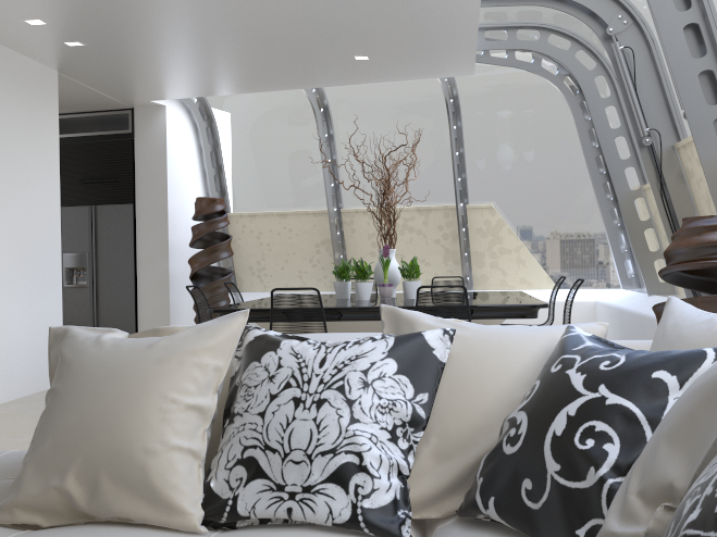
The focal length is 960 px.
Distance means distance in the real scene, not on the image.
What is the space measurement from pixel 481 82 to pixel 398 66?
1799 millimetres

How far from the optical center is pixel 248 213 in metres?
12.0

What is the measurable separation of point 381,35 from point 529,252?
160 inches

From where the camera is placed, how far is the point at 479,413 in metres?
2.28

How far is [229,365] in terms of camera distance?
238cm

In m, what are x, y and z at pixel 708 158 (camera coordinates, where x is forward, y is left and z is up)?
(5.72, -2.10, 0.66)

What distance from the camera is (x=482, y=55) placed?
9490mm

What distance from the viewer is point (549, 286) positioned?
11014 millimetres

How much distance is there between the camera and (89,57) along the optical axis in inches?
332

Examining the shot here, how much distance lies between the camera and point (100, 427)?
7.38ft

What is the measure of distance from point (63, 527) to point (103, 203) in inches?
372

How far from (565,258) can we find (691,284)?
7106 mm

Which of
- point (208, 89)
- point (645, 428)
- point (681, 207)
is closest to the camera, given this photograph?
point (645, 428)

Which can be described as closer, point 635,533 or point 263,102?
point 635,533

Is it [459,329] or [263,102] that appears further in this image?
[263,102]

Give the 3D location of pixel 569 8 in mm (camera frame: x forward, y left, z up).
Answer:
(7314, -1613, 1991)

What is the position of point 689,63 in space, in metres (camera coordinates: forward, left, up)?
(5.73, -1.99, 1.23)

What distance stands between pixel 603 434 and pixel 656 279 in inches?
285

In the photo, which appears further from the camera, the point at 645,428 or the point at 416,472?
the point at 416,472

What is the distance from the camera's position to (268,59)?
8.60m

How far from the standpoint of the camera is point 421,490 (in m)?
2.26

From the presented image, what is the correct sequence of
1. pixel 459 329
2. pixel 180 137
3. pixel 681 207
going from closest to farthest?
1. pixel 459 329
2. pixel 681 207
3. pixel 180 137

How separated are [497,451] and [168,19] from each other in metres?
5.80
